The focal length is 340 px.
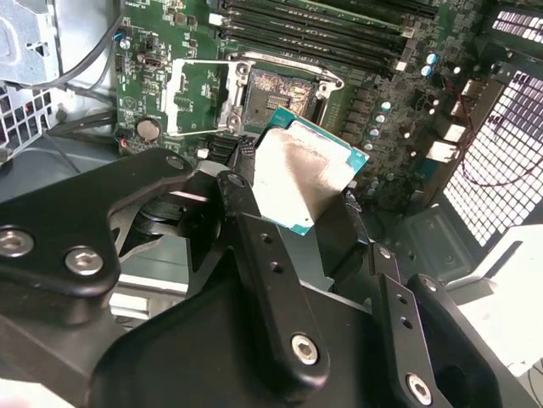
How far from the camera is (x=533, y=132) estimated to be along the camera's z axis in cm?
22.2

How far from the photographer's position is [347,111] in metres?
0.303

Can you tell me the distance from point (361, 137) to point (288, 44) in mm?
108

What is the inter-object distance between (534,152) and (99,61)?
0.346m

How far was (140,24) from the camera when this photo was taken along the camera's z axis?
266mm

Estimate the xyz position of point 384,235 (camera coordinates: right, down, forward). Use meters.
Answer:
(0.113, 0.033, 0.330)

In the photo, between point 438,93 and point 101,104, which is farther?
point 101,104

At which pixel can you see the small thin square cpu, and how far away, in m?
(307, 170), 0.143 m

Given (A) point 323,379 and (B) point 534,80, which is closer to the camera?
(A) point 323,379

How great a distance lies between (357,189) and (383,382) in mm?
297

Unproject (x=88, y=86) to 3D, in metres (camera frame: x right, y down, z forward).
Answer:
(-0.169, -0.108, 0.311)

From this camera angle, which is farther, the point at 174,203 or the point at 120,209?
the point at 174,203

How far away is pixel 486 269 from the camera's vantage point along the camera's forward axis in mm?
232

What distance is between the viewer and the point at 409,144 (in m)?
0.321

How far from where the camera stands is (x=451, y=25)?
0.859 ft

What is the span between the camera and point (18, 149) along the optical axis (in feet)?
0.906

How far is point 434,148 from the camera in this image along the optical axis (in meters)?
0.292

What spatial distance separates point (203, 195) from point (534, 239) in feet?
0.712
